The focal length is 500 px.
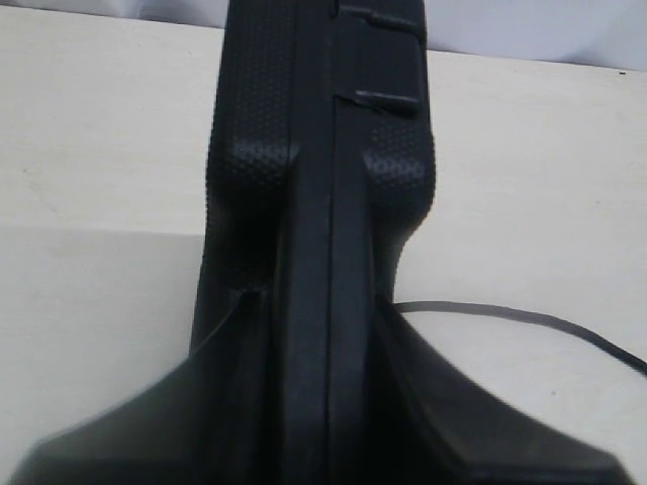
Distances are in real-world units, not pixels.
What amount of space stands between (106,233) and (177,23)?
0.206m

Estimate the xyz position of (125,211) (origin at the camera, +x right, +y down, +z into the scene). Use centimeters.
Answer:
(-13.2, -0.6, 33.6)

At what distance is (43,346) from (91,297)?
0.036m

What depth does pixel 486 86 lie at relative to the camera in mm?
465

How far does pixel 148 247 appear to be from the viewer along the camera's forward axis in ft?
1.073

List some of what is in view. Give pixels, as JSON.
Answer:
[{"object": "case", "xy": [324, 152]}]

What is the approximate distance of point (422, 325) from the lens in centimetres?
33.7

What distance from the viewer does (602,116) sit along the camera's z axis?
0.475 meters

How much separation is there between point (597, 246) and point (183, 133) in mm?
335

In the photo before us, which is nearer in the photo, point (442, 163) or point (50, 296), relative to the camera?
point (50, 296)

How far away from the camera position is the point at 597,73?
1.657 ft

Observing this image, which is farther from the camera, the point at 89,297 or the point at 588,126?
the point at 588,126

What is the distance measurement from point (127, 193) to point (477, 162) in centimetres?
27.5

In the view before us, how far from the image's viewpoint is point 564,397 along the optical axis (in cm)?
33.3

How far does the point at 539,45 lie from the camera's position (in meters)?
0.483

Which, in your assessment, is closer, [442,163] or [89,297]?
[89,297]

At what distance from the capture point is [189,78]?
15.83 inches

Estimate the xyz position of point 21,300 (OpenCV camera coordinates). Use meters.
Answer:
(-0.177, 0.048, 0.297)
